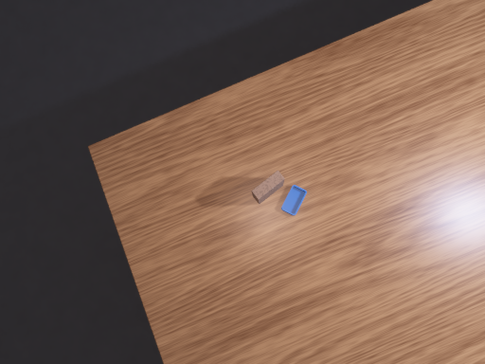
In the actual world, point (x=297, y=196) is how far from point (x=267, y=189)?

127 mm

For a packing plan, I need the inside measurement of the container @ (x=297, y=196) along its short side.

32 mm

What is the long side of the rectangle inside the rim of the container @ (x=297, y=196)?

62 mm

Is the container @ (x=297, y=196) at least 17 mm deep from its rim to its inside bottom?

no

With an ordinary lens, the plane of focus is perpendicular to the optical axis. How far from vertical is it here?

80°

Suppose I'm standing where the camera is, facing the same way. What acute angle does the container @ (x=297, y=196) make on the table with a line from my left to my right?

63°

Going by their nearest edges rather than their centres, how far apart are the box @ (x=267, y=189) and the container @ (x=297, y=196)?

21 mm

